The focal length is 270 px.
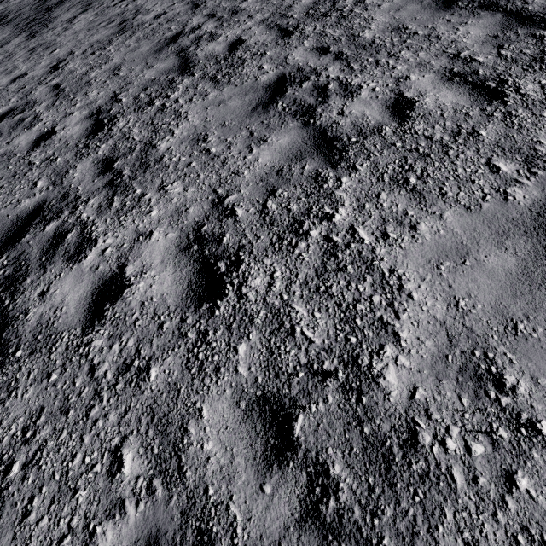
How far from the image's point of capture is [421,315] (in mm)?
2068

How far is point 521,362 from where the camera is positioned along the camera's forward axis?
180cm

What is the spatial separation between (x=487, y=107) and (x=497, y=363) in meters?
3.12

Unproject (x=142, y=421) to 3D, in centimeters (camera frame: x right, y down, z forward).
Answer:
(-95, 107, 198)

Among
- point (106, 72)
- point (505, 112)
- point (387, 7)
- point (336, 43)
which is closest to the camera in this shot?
point (505, 112)

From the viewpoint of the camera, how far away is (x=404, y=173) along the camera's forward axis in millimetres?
2885

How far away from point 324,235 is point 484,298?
4.42 ft

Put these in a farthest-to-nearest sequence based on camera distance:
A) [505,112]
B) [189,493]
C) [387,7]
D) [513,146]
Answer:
[387,7] > [505,112] > [513,146] > [189,493]

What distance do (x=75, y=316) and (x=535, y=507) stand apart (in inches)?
139

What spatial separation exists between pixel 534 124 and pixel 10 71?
11500mm

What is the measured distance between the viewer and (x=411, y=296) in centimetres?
216

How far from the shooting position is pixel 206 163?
357 centimetres

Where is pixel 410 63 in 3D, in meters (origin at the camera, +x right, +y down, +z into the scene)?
(2.06, -3.13, 4.07)

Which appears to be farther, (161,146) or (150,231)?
(161,146)

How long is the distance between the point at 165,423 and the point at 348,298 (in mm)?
1660

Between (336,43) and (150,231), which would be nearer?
(150,231)

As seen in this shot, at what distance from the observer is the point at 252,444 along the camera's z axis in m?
1.79

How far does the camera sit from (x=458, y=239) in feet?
7.75

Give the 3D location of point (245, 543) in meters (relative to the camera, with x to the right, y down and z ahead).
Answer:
(-0.16, 1.52, 1.54)

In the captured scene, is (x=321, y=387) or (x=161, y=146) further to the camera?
(x=161, y=146)

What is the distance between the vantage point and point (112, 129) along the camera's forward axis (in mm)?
4535

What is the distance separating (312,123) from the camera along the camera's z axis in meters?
3.65

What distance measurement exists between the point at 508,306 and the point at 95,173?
4935 mm
